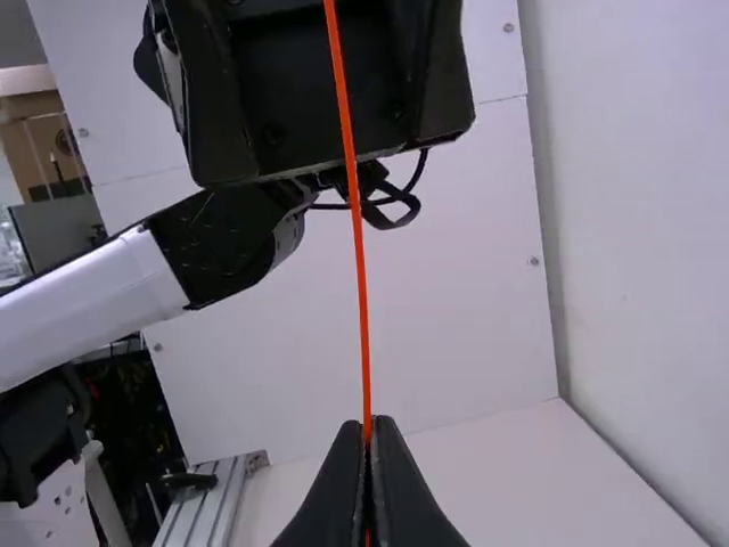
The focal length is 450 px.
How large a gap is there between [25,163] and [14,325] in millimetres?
2551

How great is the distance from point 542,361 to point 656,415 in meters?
0.264

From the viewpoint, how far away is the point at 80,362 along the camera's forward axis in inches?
66.72

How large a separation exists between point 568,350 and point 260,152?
0.894 metres

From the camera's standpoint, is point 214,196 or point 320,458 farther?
point 320,458

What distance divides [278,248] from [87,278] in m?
0.115

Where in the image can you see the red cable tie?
(359,241)

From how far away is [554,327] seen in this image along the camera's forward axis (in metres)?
0.901

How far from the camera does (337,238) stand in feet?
2.637

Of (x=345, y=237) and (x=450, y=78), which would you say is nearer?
(x=450, y=78)

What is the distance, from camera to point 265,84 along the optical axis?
0.142 m

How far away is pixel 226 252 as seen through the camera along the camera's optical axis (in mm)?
235

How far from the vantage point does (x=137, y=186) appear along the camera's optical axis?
750 millimetres

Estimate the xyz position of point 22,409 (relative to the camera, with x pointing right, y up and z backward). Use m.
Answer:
(-0.249, -0.095, -0.320)

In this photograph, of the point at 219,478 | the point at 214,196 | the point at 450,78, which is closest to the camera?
the point at 450,78

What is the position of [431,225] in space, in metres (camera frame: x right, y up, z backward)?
(0.119, 0.098, -0.818)

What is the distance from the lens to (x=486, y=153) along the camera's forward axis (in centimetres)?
79.4

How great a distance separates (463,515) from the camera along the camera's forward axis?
0.690 m
